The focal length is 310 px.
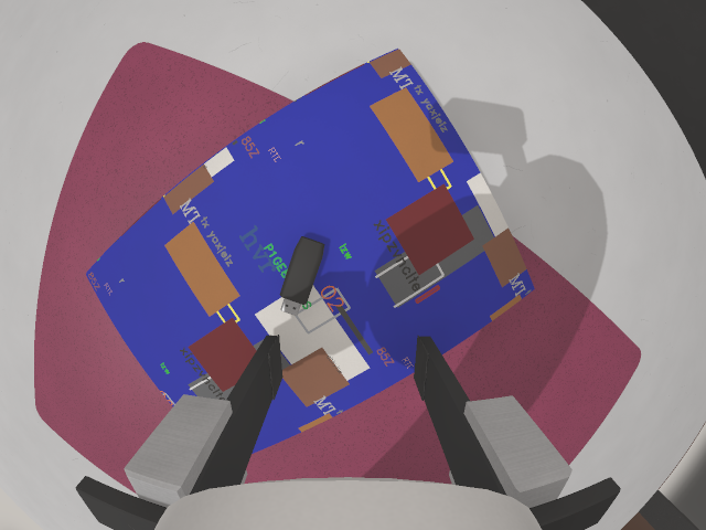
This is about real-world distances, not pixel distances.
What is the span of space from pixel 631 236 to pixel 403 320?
210 millimetres

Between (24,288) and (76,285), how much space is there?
3.23 inches

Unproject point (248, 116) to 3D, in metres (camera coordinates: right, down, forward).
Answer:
(-0.059, -0.084, 0.155)

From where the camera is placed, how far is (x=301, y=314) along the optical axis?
0.14 metres

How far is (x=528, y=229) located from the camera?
174 millimetres

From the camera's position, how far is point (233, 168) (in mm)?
132

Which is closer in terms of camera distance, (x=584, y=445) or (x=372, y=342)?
(x=372, y=342)

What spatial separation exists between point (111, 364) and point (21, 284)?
0.409 ft

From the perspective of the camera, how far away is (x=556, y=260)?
17.9 centimetres

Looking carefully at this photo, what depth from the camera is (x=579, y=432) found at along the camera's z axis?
0.21 meters

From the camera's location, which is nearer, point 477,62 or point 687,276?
point 477,62

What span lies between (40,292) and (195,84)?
20.7 cm

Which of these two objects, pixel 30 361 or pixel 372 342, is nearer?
pixel 372 342

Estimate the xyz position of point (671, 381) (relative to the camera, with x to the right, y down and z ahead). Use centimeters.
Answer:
(38.4, 14.0, 21.4)

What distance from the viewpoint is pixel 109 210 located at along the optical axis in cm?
15.8

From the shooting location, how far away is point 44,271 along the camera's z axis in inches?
6.27

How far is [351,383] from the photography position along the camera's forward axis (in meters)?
0.15
